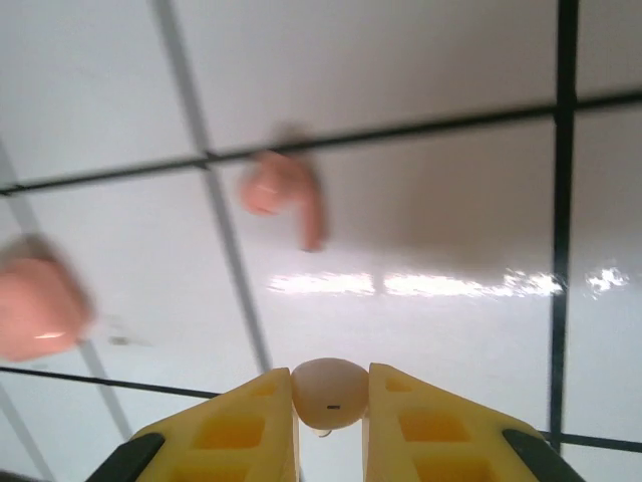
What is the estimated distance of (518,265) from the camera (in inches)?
4.23

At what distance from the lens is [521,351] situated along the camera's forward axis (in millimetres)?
117

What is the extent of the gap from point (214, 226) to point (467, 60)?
0.09 metres

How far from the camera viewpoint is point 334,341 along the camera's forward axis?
13.9 centimetres

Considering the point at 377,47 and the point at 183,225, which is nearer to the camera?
the point at 377,47

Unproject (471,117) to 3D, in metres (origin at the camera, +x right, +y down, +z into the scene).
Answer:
(0.037, -0.031, 0.097)

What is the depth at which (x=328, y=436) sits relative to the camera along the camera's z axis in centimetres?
15.9

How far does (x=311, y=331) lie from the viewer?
0.461ft

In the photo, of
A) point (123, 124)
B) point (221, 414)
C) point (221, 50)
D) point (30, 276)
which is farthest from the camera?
point (30, 276)

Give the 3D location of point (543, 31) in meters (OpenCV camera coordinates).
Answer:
(0.049, -0.047, 0.086)

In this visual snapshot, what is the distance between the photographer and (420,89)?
9.8 centimetres

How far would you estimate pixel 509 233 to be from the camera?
0.10 meters

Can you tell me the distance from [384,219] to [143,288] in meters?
0.10

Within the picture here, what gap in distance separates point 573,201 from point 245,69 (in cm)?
9.3

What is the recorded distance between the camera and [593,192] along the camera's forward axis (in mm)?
95

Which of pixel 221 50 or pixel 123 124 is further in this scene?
pixel 123 124

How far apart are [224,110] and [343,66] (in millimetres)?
39
